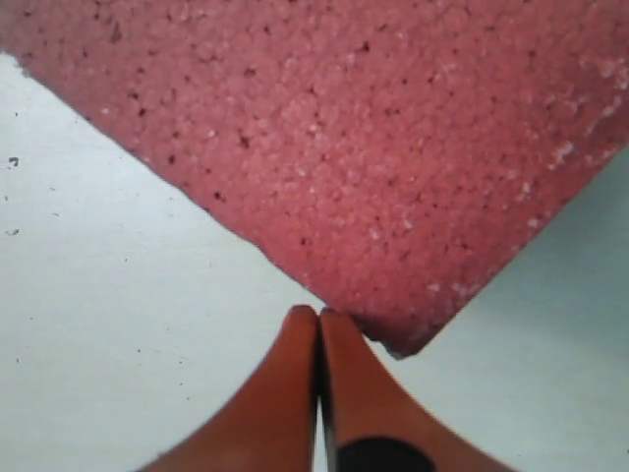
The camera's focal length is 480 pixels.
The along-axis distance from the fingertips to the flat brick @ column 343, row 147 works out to 8mm.
